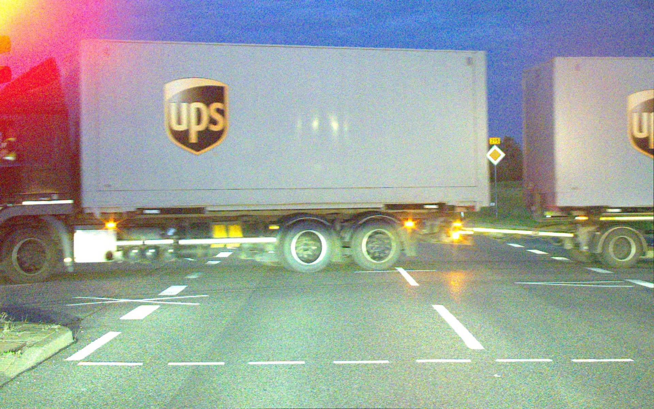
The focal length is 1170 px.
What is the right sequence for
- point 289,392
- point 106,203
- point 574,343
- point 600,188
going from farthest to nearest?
1. point 600,188
2. point 106,203
3. point 574,343
4. point 289,392

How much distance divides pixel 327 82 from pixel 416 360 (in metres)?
10.8

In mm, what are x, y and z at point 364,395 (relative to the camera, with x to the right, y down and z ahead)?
(294, 1424, 8580)

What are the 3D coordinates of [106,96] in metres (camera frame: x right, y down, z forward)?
(-3.63, -1.72, 19.39)

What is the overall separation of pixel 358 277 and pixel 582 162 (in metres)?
5.23

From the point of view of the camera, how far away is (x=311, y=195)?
2035cm

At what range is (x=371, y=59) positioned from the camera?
20.7 metres

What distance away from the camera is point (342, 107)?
2054cm

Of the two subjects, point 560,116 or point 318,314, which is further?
point 560,116

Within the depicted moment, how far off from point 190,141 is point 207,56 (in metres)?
1.47

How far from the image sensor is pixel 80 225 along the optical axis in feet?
63.3

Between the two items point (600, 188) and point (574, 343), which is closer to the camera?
point (574, 343)

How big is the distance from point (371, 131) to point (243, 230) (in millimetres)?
2855

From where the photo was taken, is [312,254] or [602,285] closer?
[602,285]

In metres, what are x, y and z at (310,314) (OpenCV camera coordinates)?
(-0.17, 1.35, 13.84)

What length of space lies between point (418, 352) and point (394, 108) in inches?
419

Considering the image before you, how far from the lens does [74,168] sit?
1918 cm

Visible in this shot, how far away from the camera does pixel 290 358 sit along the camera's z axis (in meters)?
10.3

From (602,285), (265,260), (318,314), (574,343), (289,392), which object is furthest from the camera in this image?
(265,260)

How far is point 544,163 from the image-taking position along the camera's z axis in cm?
2384

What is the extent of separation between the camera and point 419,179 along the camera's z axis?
21.0 meters

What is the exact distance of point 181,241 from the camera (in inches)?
778

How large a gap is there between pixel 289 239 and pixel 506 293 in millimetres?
4916
